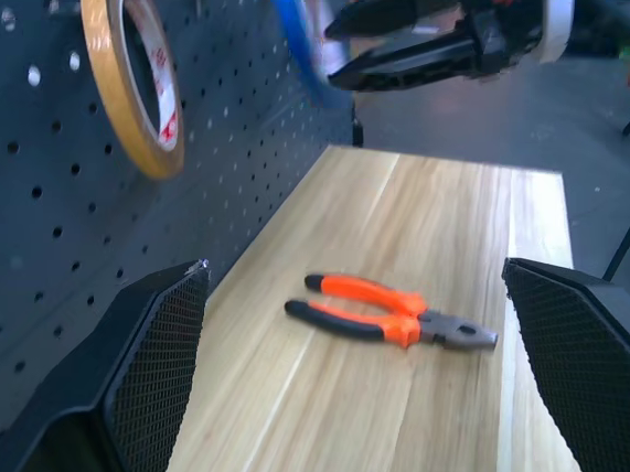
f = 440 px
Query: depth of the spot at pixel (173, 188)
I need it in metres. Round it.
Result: 0.29 m
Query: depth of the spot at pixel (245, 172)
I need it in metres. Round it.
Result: 0.37 m
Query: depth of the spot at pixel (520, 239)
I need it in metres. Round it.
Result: 0.39 m
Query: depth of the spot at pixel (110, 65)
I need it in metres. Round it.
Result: 0.17 m
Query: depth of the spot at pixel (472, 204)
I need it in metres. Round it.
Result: 0.44 m
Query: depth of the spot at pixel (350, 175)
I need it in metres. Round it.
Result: 0.50 m
